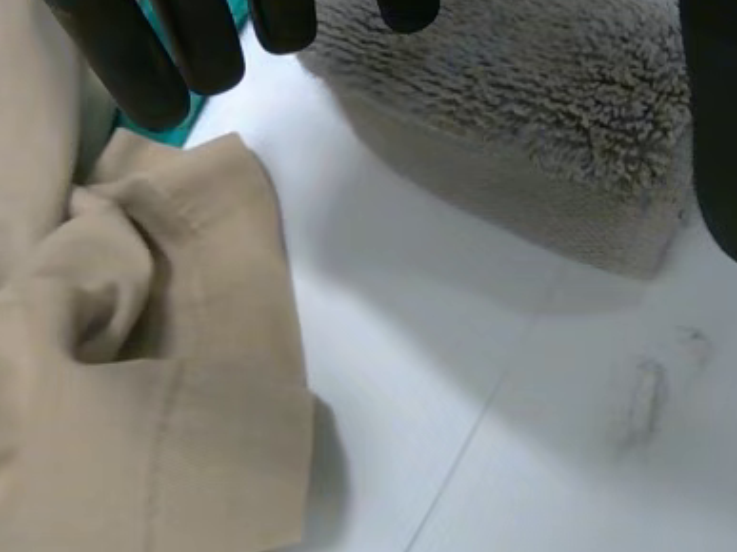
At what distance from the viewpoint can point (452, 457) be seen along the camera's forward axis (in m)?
0.161

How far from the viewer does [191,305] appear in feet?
0.752

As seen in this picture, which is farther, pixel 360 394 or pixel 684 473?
pixel 360 394

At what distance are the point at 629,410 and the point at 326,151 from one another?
0.126 m

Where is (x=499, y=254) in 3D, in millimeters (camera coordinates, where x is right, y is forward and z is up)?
(30, 172, 5)

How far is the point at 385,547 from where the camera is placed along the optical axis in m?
0.163

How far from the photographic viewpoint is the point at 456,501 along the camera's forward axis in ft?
0.513

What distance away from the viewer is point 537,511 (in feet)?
0.473

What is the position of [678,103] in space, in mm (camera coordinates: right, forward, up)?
(65, 152, 36)

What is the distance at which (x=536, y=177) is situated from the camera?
0.560ft

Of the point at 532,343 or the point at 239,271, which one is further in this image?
the point at 239,271

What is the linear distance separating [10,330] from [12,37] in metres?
0.128

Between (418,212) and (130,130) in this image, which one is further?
(130,130)

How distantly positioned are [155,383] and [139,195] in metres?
0.098

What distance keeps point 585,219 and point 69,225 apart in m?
0.162

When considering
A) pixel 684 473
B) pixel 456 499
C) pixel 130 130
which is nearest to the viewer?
pixel 684 473

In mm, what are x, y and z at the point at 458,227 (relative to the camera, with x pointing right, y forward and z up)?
(22, 183, 12)

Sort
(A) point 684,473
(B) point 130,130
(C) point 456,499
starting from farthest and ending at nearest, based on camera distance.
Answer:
(B) point 130,130, (C) point 456,499, (A) point 684,473

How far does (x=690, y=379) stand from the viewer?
13.3cm

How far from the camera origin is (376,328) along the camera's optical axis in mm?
190

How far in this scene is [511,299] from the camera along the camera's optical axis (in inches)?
6.51

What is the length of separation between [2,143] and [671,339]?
0.231 meters
